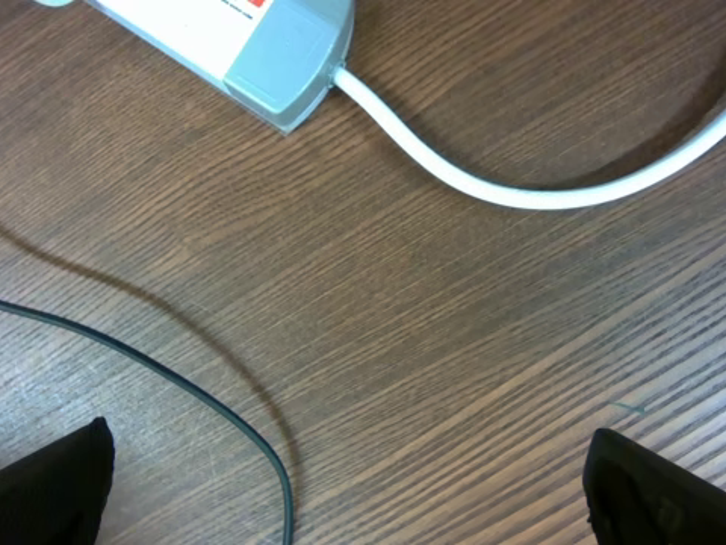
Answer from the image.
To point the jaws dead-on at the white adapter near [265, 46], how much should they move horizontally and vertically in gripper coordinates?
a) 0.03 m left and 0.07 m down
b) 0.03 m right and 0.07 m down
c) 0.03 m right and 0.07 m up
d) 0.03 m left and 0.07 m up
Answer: d
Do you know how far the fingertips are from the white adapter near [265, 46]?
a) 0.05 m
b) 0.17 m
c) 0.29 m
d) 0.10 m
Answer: b
